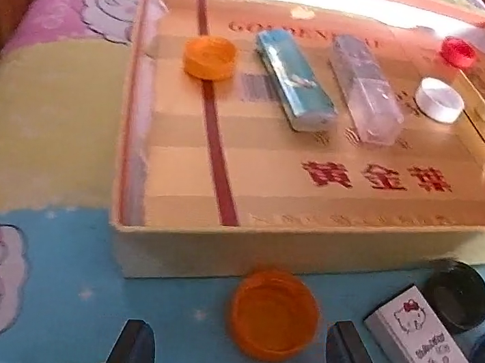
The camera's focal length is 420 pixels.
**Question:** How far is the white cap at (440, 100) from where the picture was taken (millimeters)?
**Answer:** Somewhere near 230 mm.

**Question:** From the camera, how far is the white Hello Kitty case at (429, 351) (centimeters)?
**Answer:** Around 14.0 cm.

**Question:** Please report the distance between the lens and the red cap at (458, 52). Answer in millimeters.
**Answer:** Roughly 277 mm from the viewpoint.

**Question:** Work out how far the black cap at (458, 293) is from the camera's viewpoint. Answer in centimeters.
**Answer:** I'd estimate 15.7 cm.

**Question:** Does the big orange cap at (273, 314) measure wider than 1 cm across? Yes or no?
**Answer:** yes

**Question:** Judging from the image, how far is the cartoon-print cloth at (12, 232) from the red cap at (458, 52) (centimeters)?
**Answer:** That's roughly 31.7 cm.

